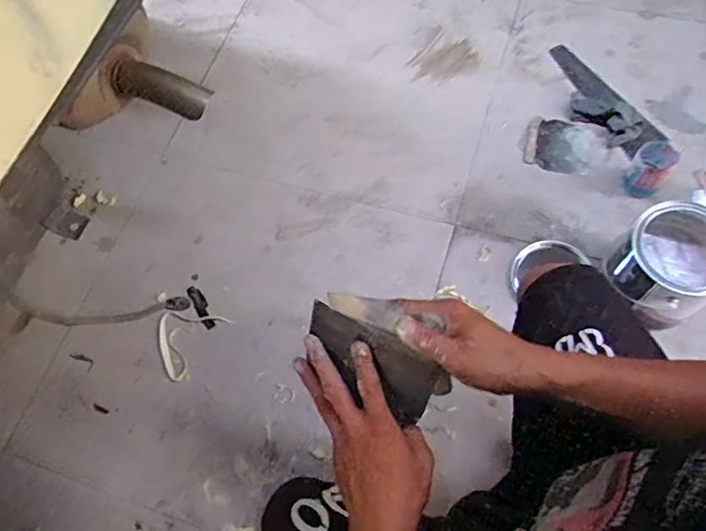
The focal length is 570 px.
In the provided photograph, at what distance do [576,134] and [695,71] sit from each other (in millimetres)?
266

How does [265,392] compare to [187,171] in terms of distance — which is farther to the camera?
[187,171]

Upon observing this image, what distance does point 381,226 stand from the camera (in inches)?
40.58

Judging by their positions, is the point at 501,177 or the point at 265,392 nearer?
the point at 265,392

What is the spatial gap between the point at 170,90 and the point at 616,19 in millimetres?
920

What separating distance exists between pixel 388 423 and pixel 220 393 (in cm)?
50.7

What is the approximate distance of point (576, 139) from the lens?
3.482ft

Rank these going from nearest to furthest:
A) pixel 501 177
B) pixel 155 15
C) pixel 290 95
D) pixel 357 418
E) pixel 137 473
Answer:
pixel 357 418
pixel 137 473
pixel 501 177
pixel 290 95
pixel 155 15

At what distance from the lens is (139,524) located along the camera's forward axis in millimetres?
850

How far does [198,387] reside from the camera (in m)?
0.918

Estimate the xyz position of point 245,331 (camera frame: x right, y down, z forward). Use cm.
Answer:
(-18.2, 11.1, 97.0)

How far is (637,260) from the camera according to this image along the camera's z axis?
0.813 meters

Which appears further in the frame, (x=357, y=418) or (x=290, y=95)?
(x=290, y=95)

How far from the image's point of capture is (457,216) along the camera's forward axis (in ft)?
3.353

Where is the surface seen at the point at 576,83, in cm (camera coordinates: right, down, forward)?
(43.4, -35.4, 111.2)

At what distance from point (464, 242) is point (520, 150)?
0.711ft

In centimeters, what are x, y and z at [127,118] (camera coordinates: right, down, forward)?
(-43.3, -28.2, 110.0)

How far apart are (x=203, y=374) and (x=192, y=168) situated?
1.393 feet

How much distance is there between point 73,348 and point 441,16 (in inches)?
38.77

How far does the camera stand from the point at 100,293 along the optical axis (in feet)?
3.354

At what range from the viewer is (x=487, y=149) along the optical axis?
1.080 m

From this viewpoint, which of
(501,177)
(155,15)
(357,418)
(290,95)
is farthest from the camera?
(155,15)

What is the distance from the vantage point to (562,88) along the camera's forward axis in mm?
1111
